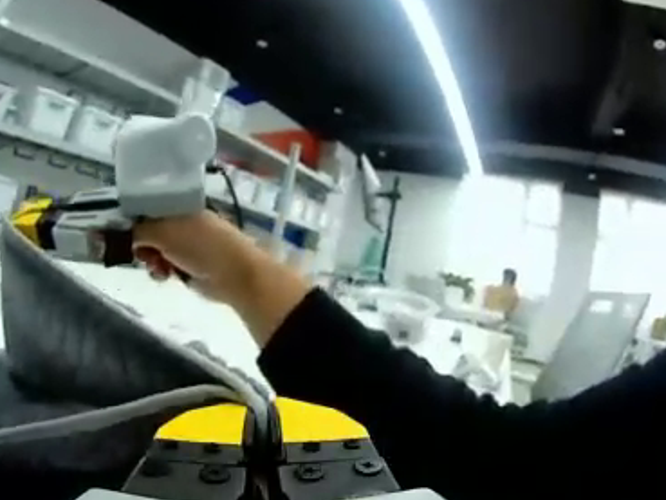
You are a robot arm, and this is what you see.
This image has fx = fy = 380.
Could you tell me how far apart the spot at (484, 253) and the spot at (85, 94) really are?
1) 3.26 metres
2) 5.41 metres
2
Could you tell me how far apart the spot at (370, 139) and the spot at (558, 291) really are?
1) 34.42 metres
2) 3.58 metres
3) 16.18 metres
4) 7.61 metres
2
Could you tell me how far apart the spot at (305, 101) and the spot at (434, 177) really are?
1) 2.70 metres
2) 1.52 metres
1
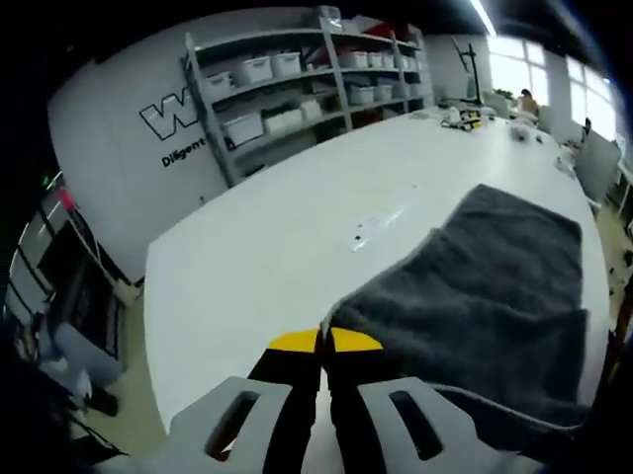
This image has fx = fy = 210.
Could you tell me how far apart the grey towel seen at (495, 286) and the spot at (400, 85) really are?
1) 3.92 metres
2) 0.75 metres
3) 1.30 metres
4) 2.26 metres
1
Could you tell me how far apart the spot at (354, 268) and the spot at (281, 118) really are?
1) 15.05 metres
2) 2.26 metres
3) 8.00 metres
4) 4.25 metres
2
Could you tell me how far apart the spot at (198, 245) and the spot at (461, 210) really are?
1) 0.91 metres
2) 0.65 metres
2
